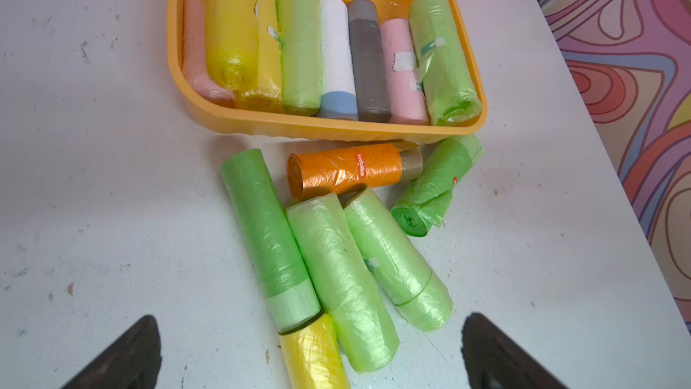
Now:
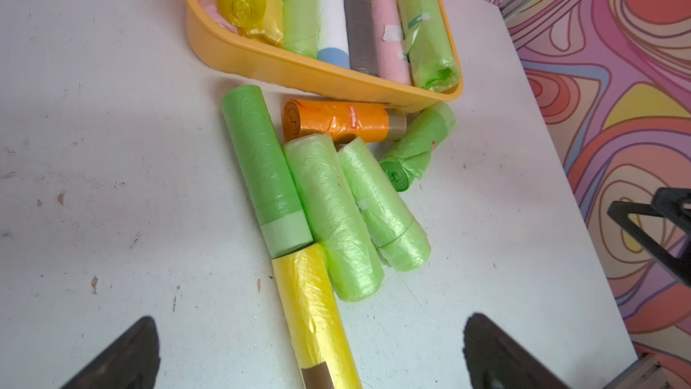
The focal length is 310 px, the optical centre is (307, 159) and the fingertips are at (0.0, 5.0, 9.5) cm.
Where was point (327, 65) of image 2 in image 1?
[329, 121]
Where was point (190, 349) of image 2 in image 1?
out of view
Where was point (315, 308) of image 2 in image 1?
out of view
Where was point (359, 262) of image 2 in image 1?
[370, 334]
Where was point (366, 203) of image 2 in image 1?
[378, 261]
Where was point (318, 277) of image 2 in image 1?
[325, 356]
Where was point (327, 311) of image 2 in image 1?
out of view
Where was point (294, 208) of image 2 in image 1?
[298, 279]
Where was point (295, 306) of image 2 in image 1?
[302, 388]
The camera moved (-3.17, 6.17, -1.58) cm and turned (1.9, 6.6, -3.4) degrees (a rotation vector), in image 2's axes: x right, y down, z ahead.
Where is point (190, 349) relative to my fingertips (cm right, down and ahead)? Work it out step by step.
Match in image 1: out of view, so can't triangulate
Depth ~ 23.2 cm
Right of the camera ~ -8.8 cm
Down from the camera ~ 13.3 cm
From the fingertips = (right, down, depth) - fingertips = (-8.8, 13.3, 23.2) - (0.0, 5.0, 9.5) = (-8.8, 8.3, 13.7) cm
Would closing now pinch that exact spot? no
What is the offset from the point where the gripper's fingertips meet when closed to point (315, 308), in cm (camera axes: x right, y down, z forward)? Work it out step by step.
Match in image 1: out of view, so can't triangulate
Depth ~ 24.7 cm
Right of the camera ~ 0.6 cm
Down from the camera ~ 11.1 cm
From the fingertips = (right, down, depth) - fingertips = (0.6, 11.1, 24.7) - (0.0, 5.0, 9.5) = (0.6, 6.1, 15.2) cm
Would closing now pinch that exact spot? no
